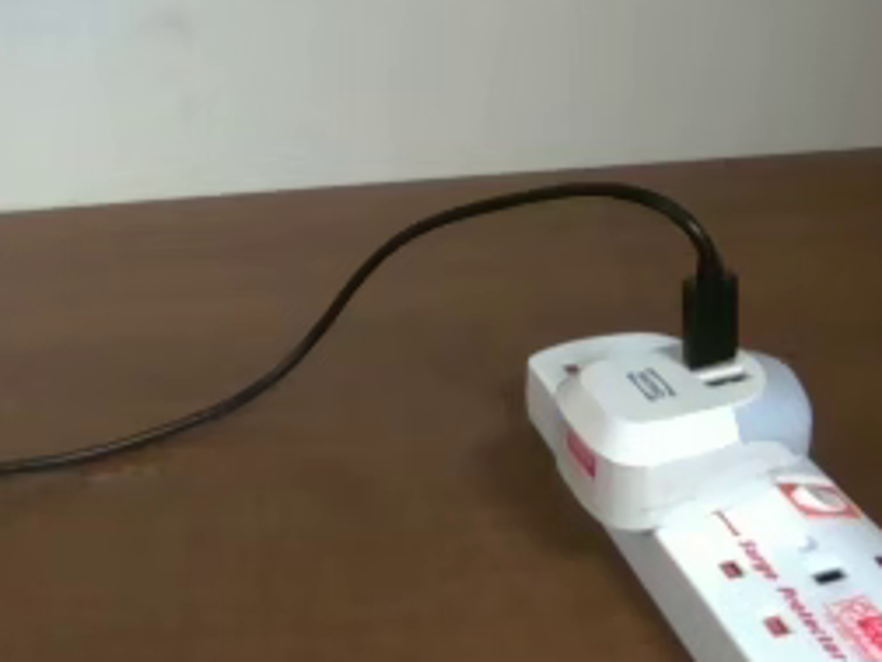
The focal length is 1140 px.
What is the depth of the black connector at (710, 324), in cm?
34.5
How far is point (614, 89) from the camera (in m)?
0.595
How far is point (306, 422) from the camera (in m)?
0.431
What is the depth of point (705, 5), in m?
0.572
